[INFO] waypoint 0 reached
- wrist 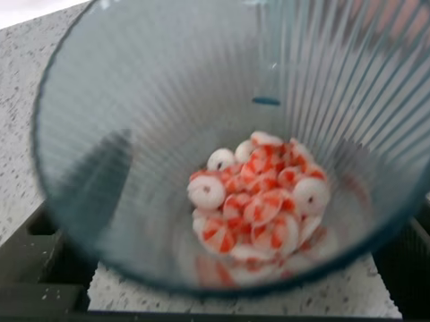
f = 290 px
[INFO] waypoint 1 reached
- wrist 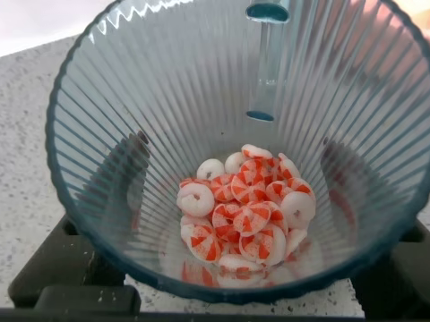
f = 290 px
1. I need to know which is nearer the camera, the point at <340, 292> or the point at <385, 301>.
The point at <385, 301>
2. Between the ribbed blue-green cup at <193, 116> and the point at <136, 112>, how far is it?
Around 3.3 cm
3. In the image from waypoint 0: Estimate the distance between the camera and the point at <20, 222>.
Around 18.1 cm
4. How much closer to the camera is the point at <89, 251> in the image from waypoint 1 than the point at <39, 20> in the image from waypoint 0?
18.1 cm
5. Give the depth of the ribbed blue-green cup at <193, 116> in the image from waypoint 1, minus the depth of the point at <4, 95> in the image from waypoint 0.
-8.5 cm
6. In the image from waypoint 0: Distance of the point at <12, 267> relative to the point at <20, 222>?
Around 14.1 cm
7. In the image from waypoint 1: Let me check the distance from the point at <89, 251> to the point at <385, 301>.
Around 7.9 cm
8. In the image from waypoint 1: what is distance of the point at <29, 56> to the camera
Around 27.0 cm
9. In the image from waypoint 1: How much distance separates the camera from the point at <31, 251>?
Around 18.9 cm
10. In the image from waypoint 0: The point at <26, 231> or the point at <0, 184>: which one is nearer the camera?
The point at <26, 231>
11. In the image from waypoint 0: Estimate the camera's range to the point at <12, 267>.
Around 6.5 cm
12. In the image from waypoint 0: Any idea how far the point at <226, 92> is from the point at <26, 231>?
Around 10.4 cm
